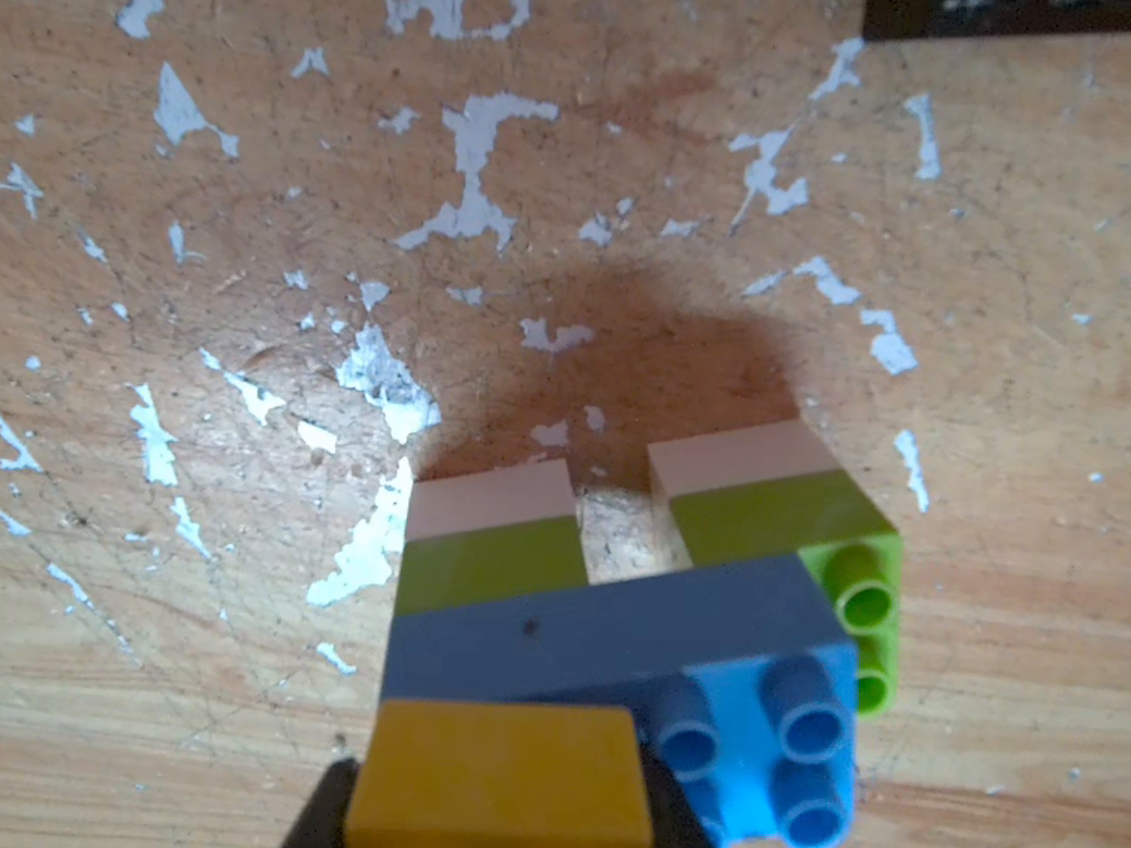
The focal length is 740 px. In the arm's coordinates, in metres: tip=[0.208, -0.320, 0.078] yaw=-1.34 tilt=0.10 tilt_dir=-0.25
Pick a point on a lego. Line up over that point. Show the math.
Lego: pixel (501, 801)
Where the gripper would land: (489, 796)
Error right in the picture: about 0.001 m
Error up in the picture: about 0.017 m
Picture right, in the arm's axes = (cos(yaw), sin(yaw)) = (cos(-1.34), sin(-1.34)) = (0.229, -0.973)
Picture up, in the arm's axes = (-sin(yaw), cos(yaw)) = (0.973, 0.229)
Move = error right * picture right + error up * picture up = 0.001 * (0.229, -0.973) + 0.017 * (0.973, 0.229) = (0.017, 0.003) m
New position = tip + move = (0.208, -0.320) + (0.017, 0.003) = (0.225, -0.317) m
Distance to move = sqrt(0.017^2 + 0.003^2) = 0.017 m
Lined up before moving (within 0.02 m)? 0.017 < 0.02, so yes
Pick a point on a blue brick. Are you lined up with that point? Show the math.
Blue brick: pixel (718, 652)
Where the gripper would land: (489, 796)
Error right in the picture: about 0.031 m
Error up in the picture: about 0.014 m
Picture right, in the arm's axes = (cos(yaw), sin(yaw)) = (cos(-1.34), sin(-1.34)) = (0.229, -0.973)
Picture up, in the arm's axes = (-sin(yaw), cos(yaw)) = (0.973, 0.229)
Move = error right * picture right + error up * picture up = 0.031 * (0.229, -0.973) + 0.014 * (0.973, 0.229) = (0.021, -0.027) m
New position = tip + move = (0.208, -0.320) + (0.021, -0.027) = (0.229, -0.347) m
Distance to move = sqrt(0.021^2 + (-0.027)^2) = 0.034 m
Lined up (within 0.02 m)? 0.034 >= 0.02, so no
